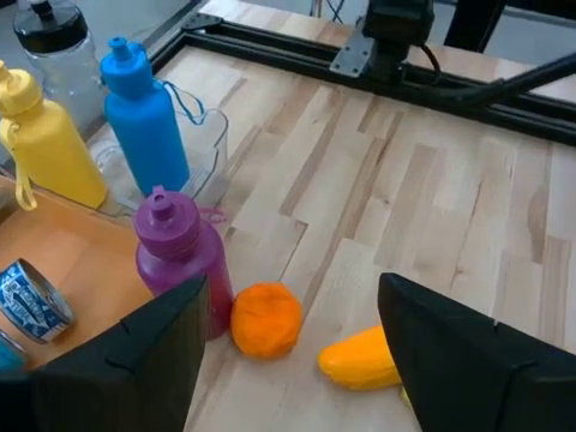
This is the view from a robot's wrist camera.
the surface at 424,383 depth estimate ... 8.5 centimeters
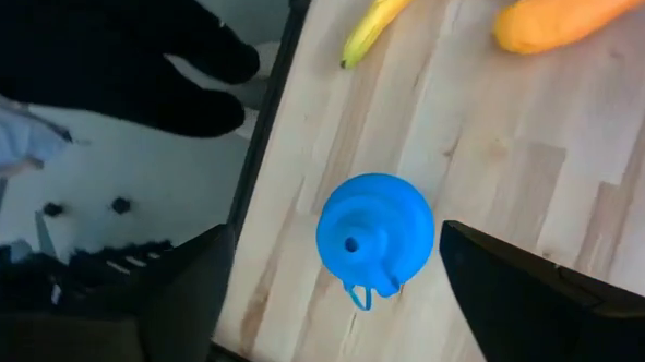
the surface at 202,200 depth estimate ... 132.3 centimeters
